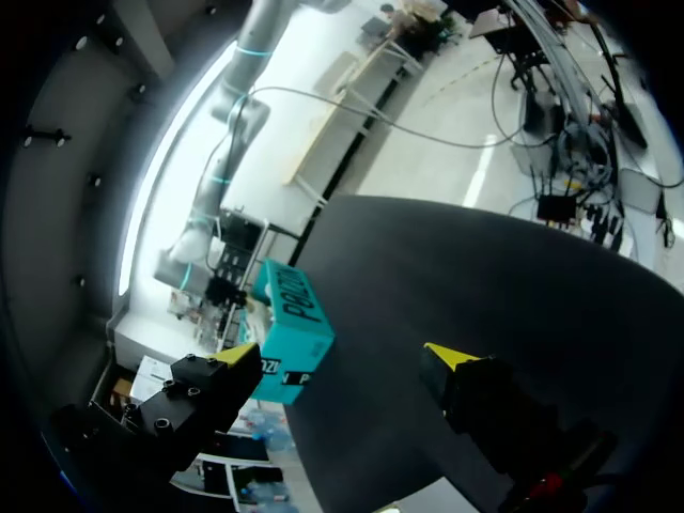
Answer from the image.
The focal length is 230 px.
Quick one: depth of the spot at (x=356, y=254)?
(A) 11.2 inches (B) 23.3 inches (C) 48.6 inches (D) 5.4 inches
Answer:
B
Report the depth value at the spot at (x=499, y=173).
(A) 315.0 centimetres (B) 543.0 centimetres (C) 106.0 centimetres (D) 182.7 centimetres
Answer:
C
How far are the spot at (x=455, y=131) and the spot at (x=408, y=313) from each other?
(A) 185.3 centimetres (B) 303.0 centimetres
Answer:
A
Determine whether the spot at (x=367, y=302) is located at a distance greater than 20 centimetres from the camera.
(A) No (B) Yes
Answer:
B
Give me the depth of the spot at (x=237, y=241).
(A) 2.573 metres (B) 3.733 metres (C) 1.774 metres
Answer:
A
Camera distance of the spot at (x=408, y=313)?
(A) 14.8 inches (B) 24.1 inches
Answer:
A
